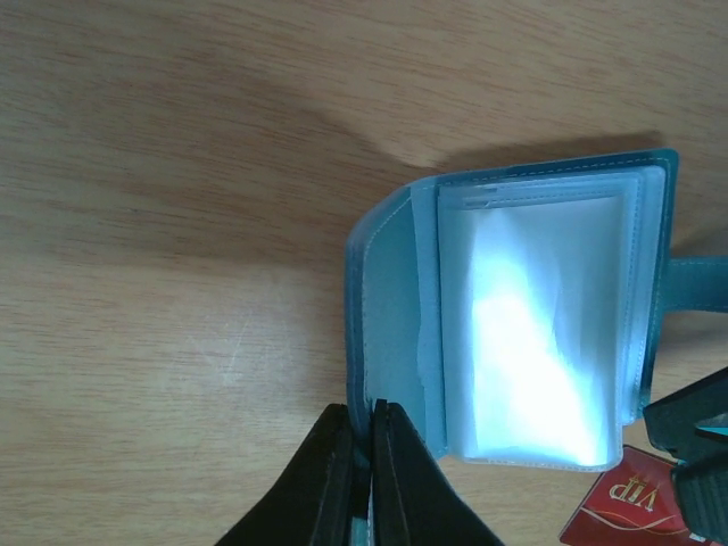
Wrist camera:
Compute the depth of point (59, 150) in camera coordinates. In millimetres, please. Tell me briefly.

Depth: 114mm.

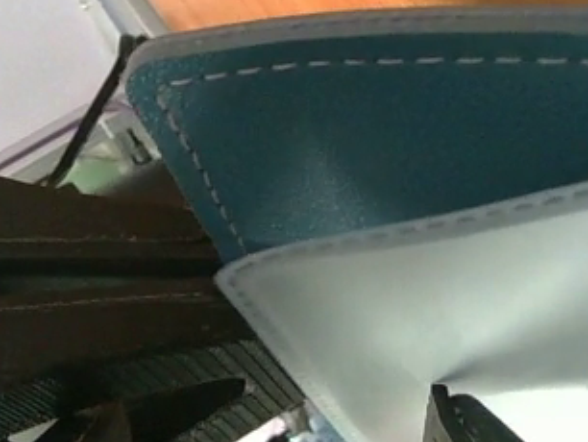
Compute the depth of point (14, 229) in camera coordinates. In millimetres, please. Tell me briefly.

Depth: 92mm.

